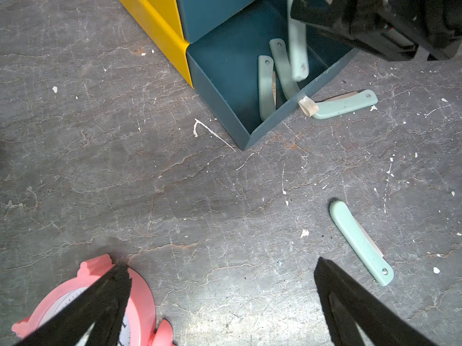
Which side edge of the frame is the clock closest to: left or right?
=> left
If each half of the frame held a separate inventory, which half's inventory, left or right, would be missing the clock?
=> right
